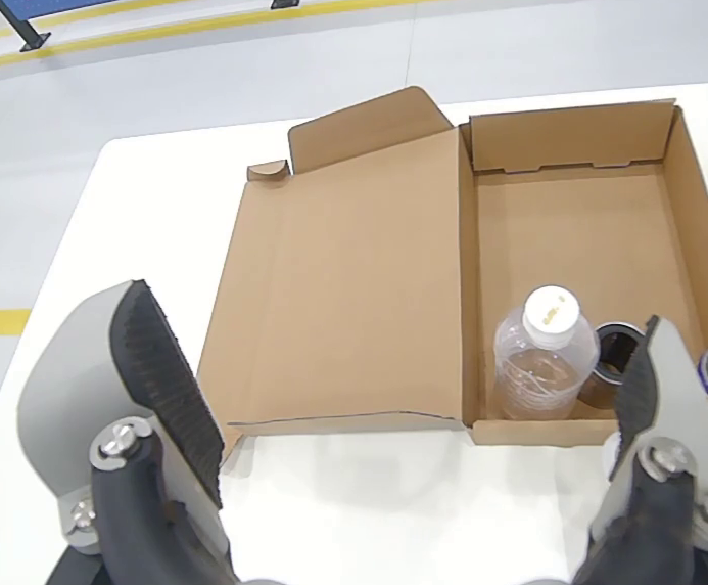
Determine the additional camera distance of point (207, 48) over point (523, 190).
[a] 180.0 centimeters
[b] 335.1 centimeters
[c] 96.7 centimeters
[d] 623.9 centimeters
a
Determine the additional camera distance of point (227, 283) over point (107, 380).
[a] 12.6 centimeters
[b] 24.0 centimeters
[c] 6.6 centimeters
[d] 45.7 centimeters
d
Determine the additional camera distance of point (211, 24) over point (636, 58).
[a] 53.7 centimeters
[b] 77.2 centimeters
b
